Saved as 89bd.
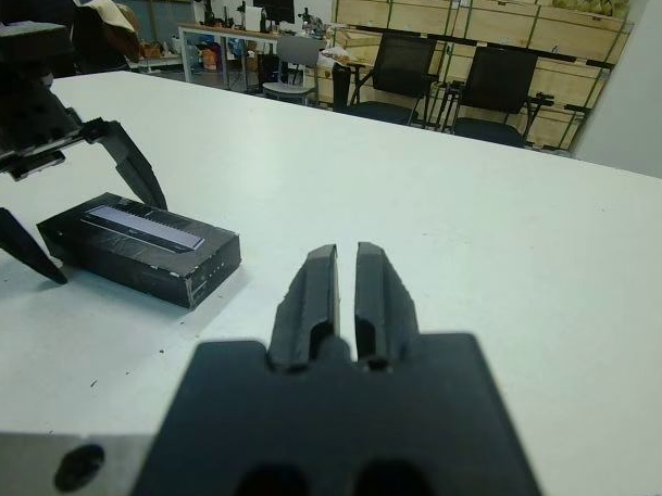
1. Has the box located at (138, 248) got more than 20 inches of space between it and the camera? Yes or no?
no
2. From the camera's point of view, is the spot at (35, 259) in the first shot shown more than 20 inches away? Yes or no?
no
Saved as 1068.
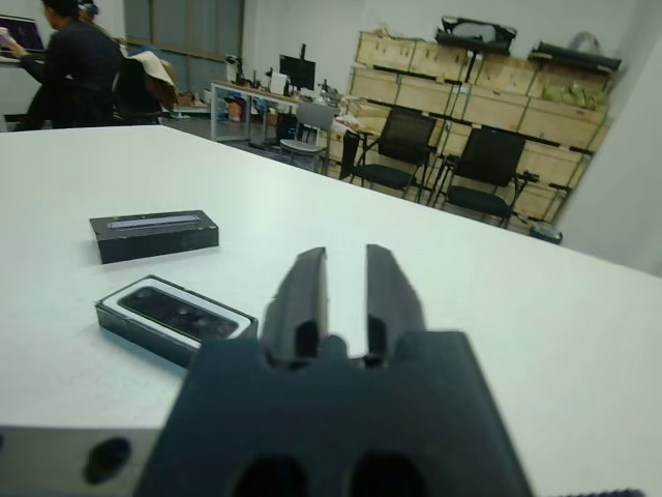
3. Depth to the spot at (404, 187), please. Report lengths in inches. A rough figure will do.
99
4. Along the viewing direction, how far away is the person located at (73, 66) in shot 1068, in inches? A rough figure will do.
65
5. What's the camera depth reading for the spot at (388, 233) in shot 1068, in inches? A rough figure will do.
20
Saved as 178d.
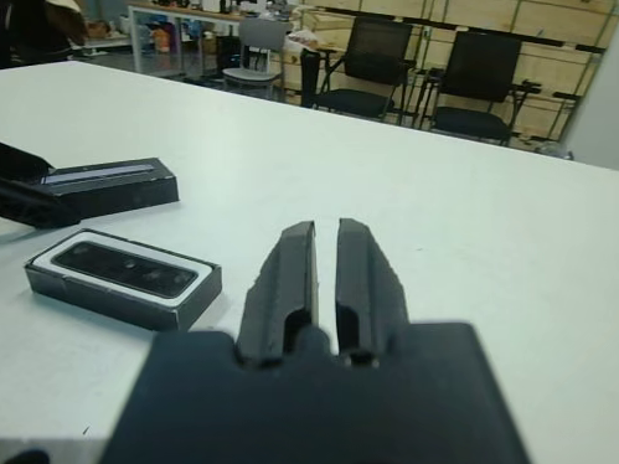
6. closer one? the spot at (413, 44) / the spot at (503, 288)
spot at (503, 288)
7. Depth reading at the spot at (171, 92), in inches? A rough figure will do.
29
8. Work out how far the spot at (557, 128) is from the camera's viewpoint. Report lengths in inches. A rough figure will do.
104
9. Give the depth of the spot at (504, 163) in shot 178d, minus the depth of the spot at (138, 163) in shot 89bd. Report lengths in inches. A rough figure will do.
13
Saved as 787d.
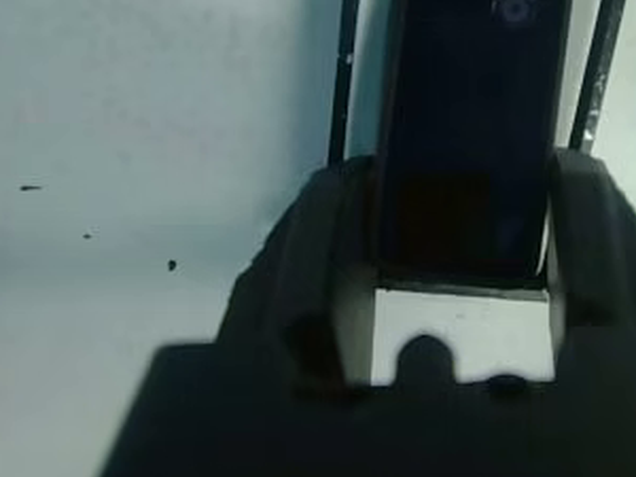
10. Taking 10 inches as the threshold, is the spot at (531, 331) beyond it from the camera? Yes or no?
no
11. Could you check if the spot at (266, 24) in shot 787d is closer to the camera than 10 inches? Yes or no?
yes
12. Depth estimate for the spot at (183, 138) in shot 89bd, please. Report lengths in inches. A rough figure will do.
19
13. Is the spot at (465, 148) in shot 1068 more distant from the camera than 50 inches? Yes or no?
yes
